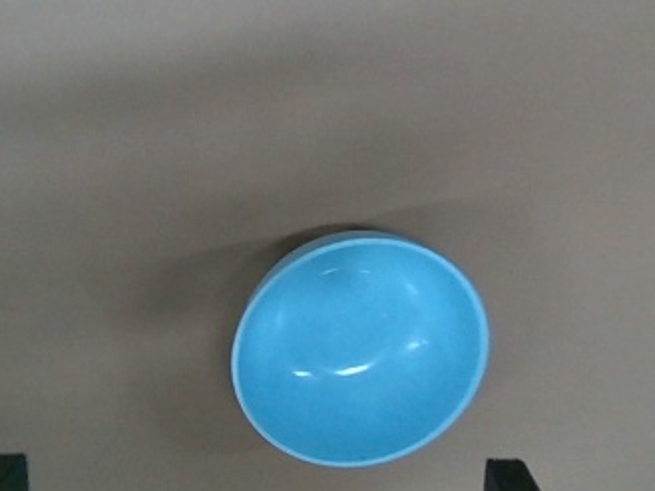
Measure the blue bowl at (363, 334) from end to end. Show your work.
Physical size ≈ 12.9 cm
Opposite edges: (306, 459), (413, 246)
Apparent size = √((413 - 306)² + (459 - 246)²) = 238 px
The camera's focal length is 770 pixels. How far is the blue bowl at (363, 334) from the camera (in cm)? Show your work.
Depth = focal length × physical size / apparent size = 770 × 12.9 / 238 = 41.7 cm
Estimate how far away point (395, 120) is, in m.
0.415
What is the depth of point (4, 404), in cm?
43.3
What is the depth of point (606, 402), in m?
0.497
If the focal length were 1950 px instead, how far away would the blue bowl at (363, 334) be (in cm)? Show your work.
Depth = focal length × physical size / apparent size = 1950 × 12.9 / 238 = 105.7 cm
